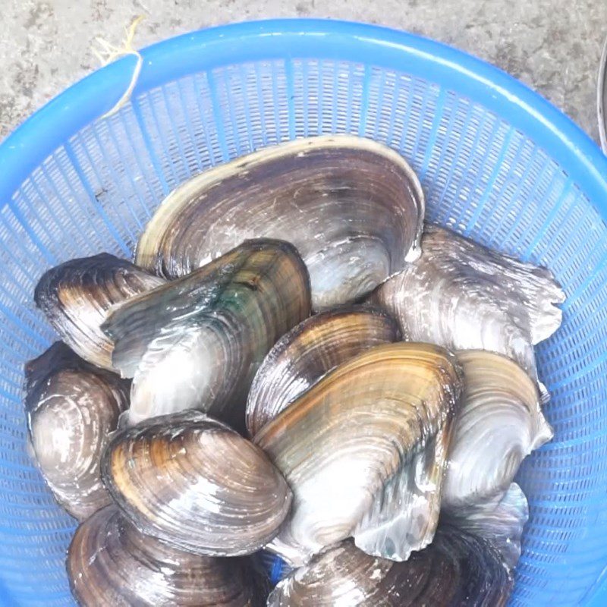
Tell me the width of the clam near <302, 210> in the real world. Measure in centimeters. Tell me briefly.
About 10.5 centimeters across.

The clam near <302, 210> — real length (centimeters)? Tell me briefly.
I'd put the clam near <302, 210> at 17.1 centimeters.

